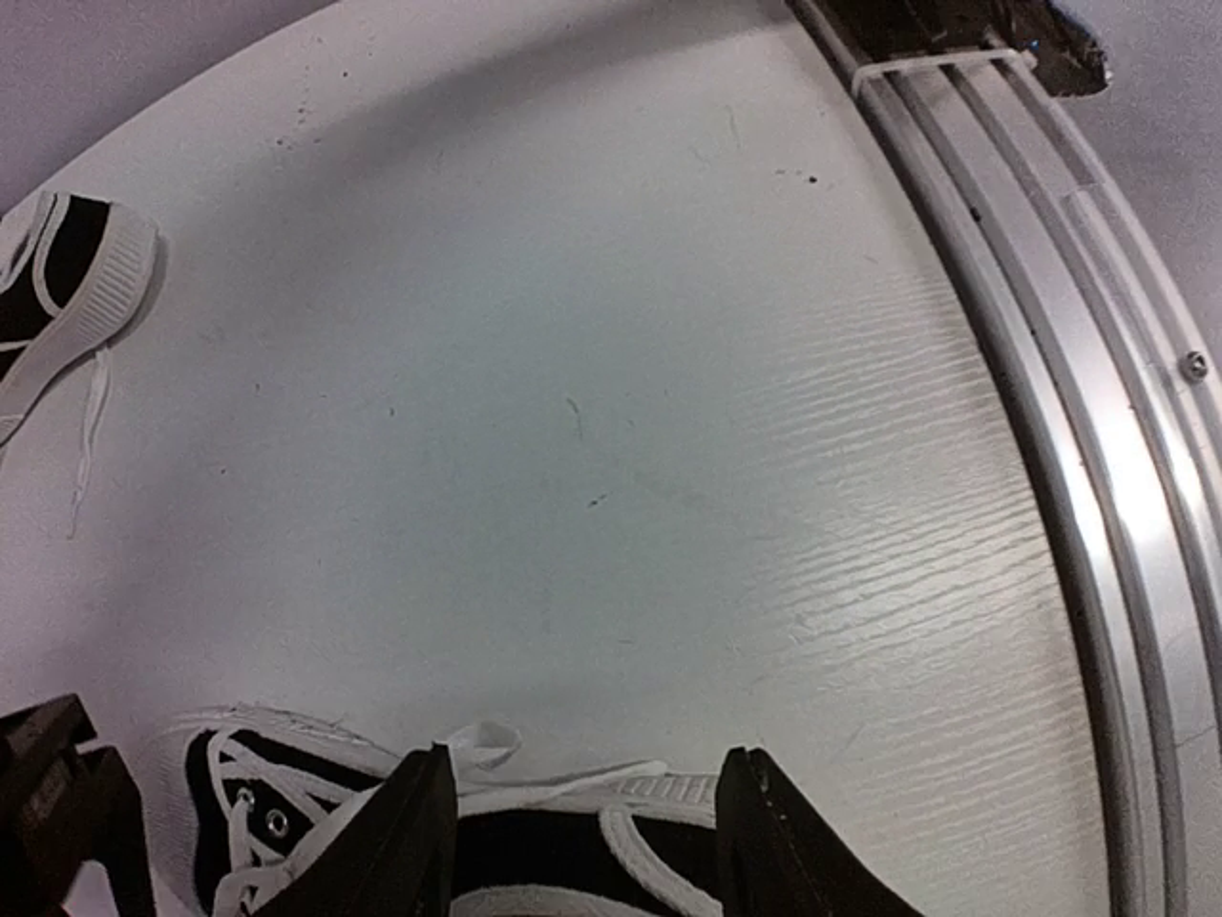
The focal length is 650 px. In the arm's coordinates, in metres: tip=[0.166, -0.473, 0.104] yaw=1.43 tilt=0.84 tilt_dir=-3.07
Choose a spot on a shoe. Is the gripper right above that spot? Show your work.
Shoe: pixel (249, 788)
Spot straight below the gripper: (672, 733)
Offset right in the image ≈ -0.121 m
Offset up in the image ≈ -0.024 m
Image right, in the arm's axes = (cos(yaw), sin(yaw)) = (cos(1.43), sin(1.43)) = (0.140, 0.990)
Image up, in the arm's axes = (-sin(yaw), cos(yaw)) = (-0.990, 0.140)
Move = offset right × image right + offset up × image up = -0.121 × (0.140, 0.990) + (-0.024) × (-0.990, 0.140) = (0.007, -0.123) m
Target = tip + move = (0.166, -0.473) + (0.007, -0.123) = (0.173, -0.596) m
Length of the move = √(0.007² + (-0.123)²) = 0.123 m
Lined up (within 0.02 m)? 0.123 ≥ 0.02, so no
